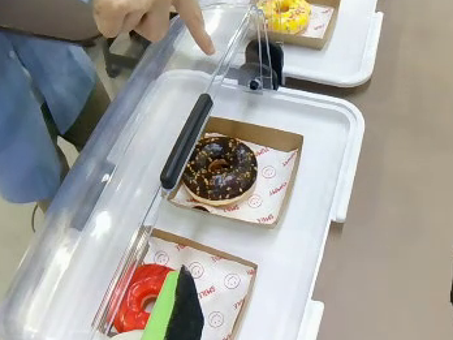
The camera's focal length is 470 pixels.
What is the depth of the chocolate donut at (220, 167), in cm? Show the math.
Actual span ~ 9.0 cm
Edges: (205, 204), (237, 139)
Apparent span = sqrt((237 - 205)**2 + (204 - 139)**2) = 72 px
Depth = focal length * actual span / apparent span = 470 * 9.0 / 72 = 58.8 cm
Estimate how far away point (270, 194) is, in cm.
56.3
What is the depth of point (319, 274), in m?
0.506
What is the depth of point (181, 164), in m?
0.362
